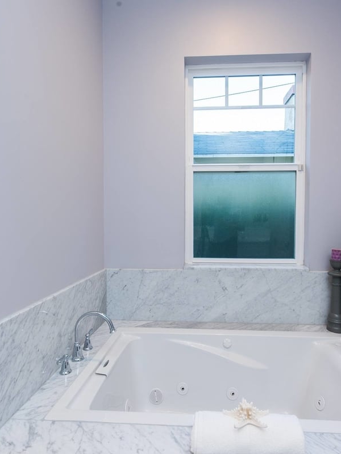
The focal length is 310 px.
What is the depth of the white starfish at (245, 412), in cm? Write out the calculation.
Endpoints: (223, 412), (268, 412)
Actual size ≈ 14.3 cm
Size in pixels = 268 - 223 = 45 px
Depth = focal length * actual size / size in pixels = 310 * 14.3 / 45 = 98.5 cm
